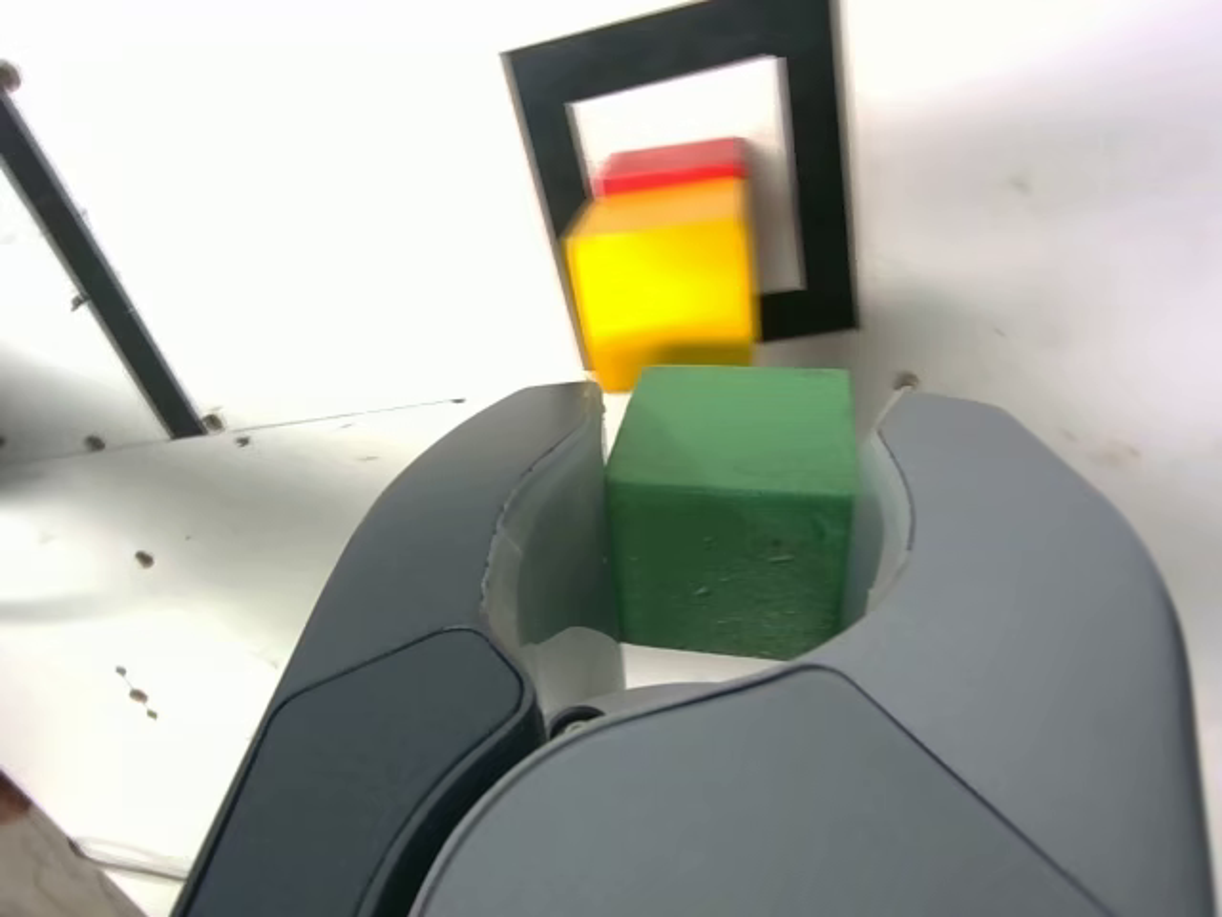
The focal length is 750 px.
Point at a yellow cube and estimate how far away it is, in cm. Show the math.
Location: (661, 297)
Endpoints: (575, 299), (750, 270)
Size in pixels = sqrt((750 - 575)^2 + (299 - 270)^2) = 177 px
Actual size: about 4.0 cm
Depth = focal length * actual size / size in pixels = 750 * 4.0 / 177 = 16.9 cm
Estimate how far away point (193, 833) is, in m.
0.512
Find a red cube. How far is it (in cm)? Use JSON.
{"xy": [673, 167], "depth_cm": 20.0}
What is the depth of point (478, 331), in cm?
27.3
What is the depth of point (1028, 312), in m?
0.241
